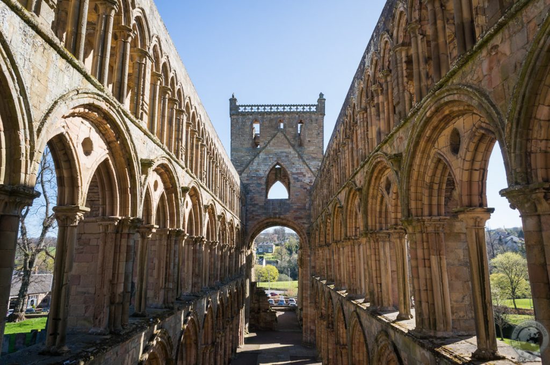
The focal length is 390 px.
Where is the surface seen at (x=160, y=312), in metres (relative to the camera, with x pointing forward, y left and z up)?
(10.75, 3.16, -3.59)

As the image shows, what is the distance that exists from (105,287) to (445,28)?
837cm

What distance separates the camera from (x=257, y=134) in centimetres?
3853

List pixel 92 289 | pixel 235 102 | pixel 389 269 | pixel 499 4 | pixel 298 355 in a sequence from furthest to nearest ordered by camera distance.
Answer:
1. pixel 235 102
2. pixel 298 355
3. pixel 389 269
4. pixel 92 289
5. pixel 499 4

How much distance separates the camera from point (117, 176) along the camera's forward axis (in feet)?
27.8

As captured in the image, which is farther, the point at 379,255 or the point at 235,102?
the point at 235,102

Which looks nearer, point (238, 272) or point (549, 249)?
point (549, 249)

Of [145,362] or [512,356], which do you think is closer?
[512,356]

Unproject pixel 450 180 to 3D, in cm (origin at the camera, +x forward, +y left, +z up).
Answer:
(1030, -465, 5)

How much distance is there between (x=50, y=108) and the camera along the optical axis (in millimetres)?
5504

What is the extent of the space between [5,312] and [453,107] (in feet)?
23.1

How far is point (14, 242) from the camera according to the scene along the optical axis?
4.86 meters

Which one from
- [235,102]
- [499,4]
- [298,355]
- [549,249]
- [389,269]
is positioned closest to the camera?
[549,249]

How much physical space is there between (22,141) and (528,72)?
606cm

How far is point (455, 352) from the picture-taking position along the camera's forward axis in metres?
6.37

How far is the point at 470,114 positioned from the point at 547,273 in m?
2.97

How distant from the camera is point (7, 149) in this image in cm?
480

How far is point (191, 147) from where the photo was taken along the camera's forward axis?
15.3m

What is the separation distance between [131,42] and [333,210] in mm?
12800

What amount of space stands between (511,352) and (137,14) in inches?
400

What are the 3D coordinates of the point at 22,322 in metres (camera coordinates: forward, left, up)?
(20.72, 13.40, -7.46)

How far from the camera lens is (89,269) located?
942 centimetres

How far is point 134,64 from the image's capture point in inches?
383
